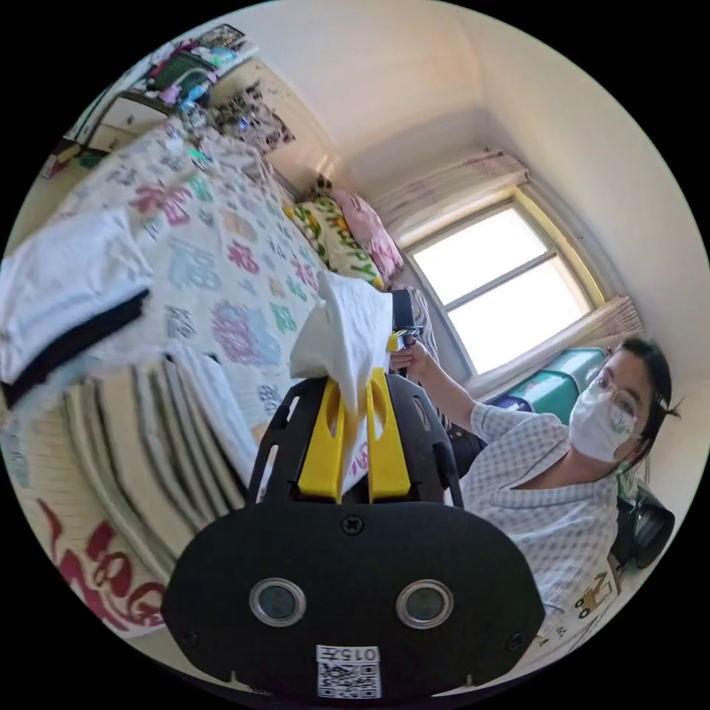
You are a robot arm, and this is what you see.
(1) Nearer to camera: point <282, 266>, or point <442, 238>? Answer in a sentence.
Solution: The nearer one is point <282, 266>.
(2) whether point <270, 384> is farther from the viewer than point <406, 188>
Solution: no
(3) please estimate depth for point <306, 450>
Tell me briefly.
Solution: Roughly 7.4cm.
(4) Is the camera closer to point <313, 487> than to point <216, 337>?
Solution: yes
(5) What's the spatial distance between point <313, 487> and point <306, 450>? Tell me briefly.
Solution: Roughly 1.6cm in a straight line.
